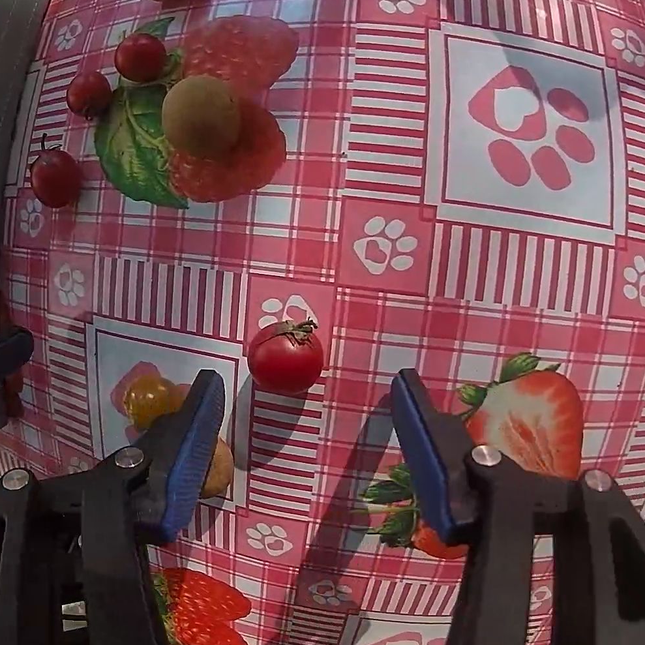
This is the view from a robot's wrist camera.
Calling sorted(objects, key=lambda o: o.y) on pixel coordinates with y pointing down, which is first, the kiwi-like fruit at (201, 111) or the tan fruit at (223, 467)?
the kiwi-like fruit
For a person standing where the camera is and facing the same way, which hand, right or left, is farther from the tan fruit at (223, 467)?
right
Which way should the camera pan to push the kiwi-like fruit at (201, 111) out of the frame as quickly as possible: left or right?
right
